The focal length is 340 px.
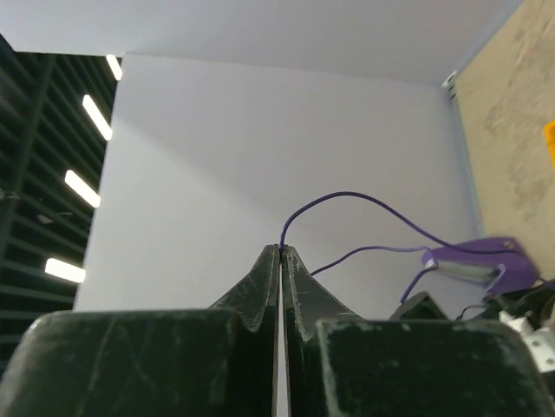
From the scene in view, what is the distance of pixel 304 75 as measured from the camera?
974mm

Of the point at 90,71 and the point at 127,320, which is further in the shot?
the point at 90,71

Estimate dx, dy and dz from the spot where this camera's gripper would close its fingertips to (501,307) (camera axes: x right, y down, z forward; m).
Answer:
(0.280, 0.101, 0.283)

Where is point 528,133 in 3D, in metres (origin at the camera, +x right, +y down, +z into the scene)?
(0.506, -0.167, 0.698)

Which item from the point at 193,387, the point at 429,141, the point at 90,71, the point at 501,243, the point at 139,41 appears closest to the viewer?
the point at 193,387

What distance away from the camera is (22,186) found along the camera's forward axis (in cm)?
275.5

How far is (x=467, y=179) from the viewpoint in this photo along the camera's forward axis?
91.1cm

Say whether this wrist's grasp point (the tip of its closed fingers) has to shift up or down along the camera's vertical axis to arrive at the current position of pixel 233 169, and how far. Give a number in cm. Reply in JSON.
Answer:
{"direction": "up", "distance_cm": 12.7}

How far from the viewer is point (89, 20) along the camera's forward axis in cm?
81.9

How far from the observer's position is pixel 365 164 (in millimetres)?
906

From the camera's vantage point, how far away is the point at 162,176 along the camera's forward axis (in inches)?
32.38

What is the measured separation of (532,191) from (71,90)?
13.046 ft

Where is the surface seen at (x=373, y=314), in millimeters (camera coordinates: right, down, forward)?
(204, 230, 781)

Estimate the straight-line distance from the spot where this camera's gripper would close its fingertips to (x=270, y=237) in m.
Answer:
0.661

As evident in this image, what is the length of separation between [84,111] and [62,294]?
1.897m

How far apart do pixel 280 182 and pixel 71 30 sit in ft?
2.130

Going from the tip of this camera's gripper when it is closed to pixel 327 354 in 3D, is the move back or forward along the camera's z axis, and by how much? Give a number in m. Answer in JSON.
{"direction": "back", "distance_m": 0.117}

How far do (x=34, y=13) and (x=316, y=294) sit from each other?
1059 mm

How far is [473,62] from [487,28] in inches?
3.19

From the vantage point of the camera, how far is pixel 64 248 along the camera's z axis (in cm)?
336.5

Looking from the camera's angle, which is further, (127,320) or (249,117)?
(249,117)

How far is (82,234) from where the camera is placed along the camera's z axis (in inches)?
141.87

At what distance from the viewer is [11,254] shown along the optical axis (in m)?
2.773

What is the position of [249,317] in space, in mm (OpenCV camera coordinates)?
(-8, 23, 74)

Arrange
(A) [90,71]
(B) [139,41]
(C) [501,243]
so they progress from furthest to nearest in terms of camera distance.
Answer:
(A) [90,71], (B) [139,41], (C) [501,243]

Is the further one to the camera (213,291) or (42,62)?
(42,62)

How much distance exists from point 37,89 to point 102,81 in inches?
39.89
